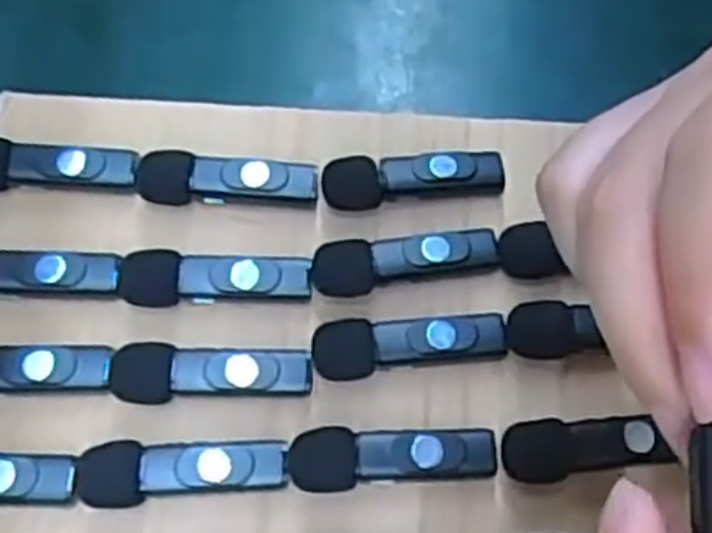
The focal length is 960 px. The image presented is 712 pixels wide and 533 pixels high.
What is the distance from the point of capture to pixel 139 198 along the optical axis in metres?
0.353

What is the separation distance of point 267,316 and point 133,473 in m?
0.067

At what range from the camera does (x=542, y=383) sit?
1.046 ft

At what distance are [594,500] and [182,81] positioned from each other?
0.216m

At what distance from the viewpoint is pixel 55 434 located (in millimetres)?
321

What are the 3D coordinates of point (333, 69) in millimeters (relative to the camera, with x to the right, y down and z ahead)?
(-9, -79, 381)

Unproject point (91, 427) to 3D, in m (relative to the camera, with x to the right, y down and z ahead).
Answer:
(-0.085, 0.051, 0.320)

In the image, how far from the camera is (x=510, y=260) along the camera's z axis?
13.23 inches

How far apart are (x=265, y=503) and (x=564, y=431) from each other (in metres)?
0.098

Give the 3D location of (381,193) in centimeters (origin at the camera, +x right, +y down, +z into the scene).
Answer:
(0.9, -2.6, 34.3)

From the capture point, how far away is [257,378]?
0.318 metres

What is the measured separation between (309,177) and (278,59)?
0.065 meters

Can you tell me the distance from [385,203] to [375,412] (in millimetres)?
76

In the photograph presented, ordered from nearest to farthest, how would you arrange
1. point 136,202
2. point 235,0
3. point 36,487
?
1. point 36,487
2. point 136,202
3. point 235,0

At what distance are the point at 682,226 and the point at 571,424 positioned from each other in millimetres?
162

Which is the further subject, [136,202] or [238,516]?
[136,202]

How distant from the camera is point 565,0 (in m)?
0.394

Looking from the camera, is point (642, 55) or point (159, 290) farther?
point (642, 55)

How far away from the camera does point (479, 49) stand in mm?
385

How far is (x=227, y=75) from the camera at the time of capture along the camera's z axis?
37.7 cm

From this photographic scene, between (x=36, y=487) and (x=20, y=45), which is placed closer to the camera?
(x=36, y=487)

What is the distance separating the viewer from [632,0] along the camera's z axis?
0.390m

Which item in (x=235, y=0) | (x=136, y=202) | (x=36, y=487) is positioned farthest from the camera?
(x=235, y=0)
